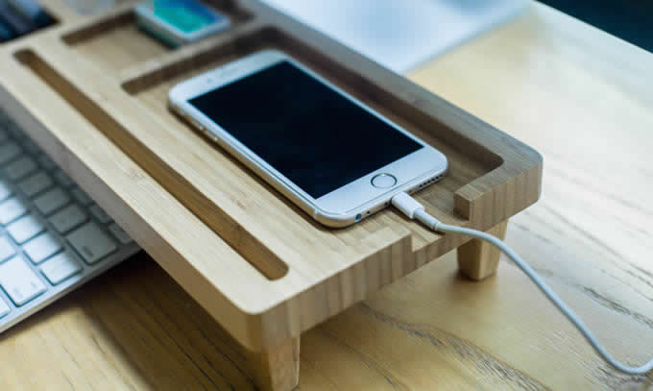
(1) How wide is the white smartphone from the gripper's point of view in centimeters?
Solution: 5.4
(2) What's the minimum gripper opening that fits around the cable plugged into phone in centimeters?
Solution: 0.3
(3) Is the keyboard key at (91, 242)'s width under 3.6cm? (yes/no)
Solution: Yes.
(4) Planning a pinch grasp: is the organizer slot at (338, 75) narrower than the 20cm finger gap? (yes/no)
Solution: Yes.
